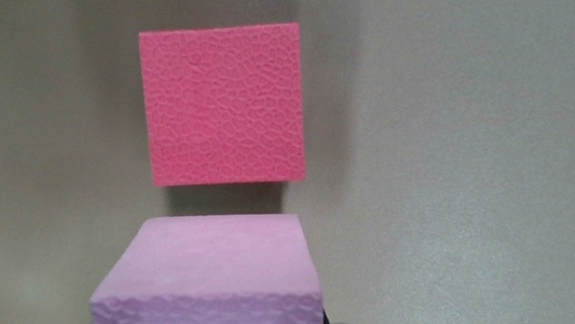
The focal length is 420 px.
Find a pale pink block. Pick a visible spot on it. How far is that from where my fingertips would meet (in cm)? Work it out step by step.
Where the fingertips would meet: pixel (221, 299), depth ≈ 16.4 cm
Pale pink block: pixel (207, 312), depth ≈ 10.9 cm
Forward = object depth - fingertip depth = 10.9 - 16.4 = -5.5 cm
Right of the fingertips ≈ 0.0 cm
Down from the fingertips ≈ -1.6 cm
Distance = √(forward² + right² + down²) = √((-5.5)² + 0.0² + (-1.6)²) = 5.7 cm
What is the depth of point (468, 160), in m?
0.202
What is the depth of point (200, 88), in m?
0.158
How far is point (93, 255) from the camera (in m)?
0.254
